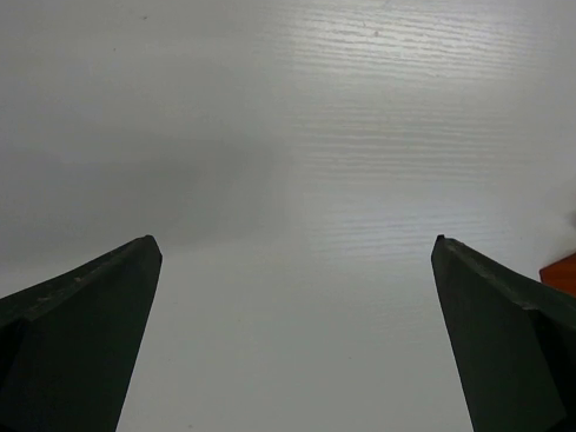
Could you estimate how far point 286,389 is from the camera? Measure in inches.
Approx. 12.5 inches

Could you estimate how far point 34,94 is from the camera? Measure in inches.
Approx. 8.8 inches

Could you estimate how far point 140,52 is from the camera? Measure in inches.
Approx. 8.8 inches

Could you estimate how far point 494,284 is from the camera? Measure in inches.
Approx. 3.9 inches

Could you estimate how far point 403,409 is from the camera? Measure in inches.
Approx. 13.5 inches

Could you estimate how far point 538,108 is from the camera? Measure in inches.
Approx. 10.6 inches

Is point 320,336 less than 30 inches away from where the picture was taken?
Yes

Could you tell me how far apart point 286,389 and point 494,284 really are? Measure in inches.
Approx. 9.7 inches

